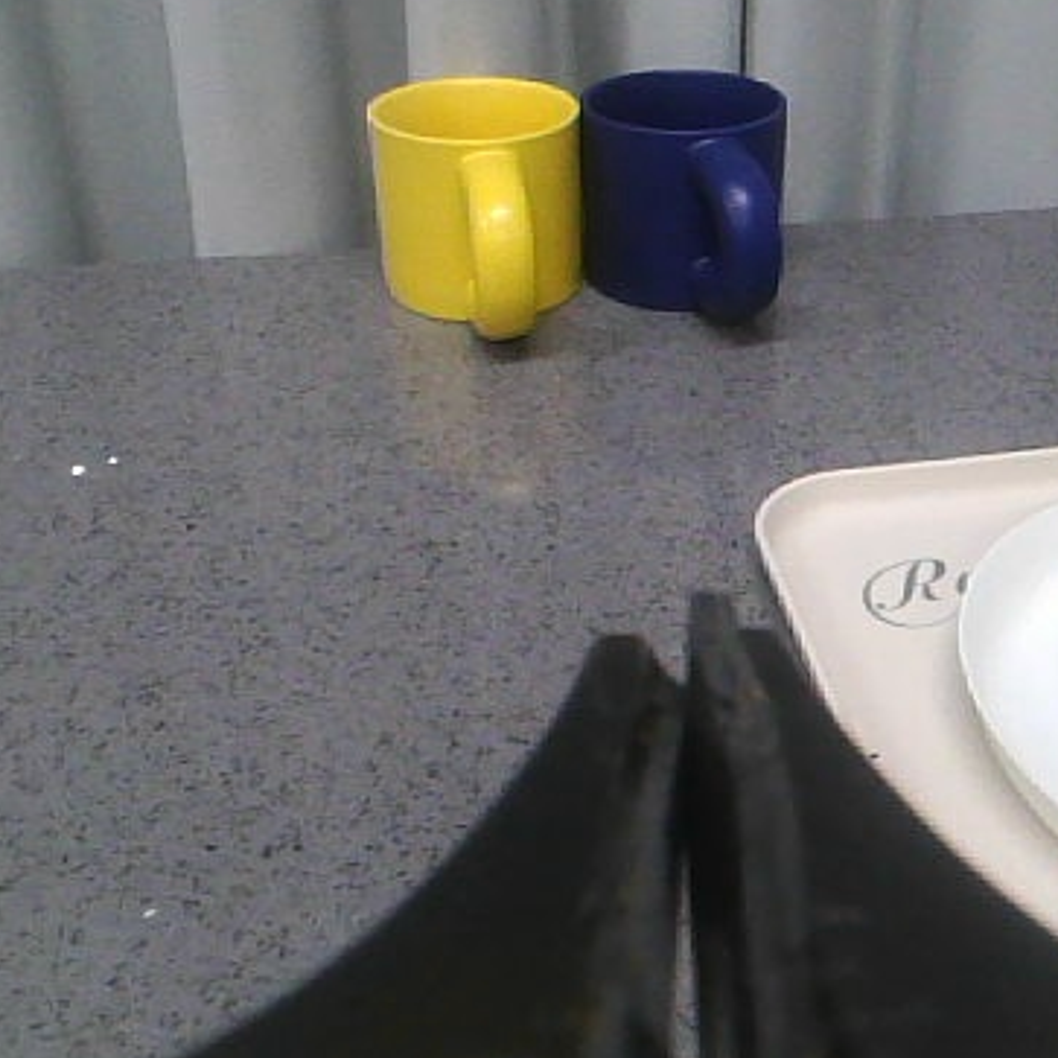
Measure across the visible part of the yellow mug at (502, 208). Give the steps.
Actual size ≈ 8.4 cm
Endpoints: (377, 208), (578, 208)
Apparent size = 578 - 377 = 201 px
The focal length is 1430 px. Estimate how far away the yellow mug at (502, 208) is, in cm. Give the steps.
Distance = focal length · actual size / apparent size = 1430 · 8.4 / 201 = 59.8 cm
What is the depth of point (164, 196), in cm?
67.0
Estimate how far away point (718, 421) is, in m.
0.53
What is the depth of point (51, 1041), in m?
0.30
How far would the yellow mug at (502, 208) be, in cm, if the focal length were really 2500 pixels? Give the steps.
Distance = focal length · actual size / apparent size = 2500 · 8.4 / 201 = 104.5 cm
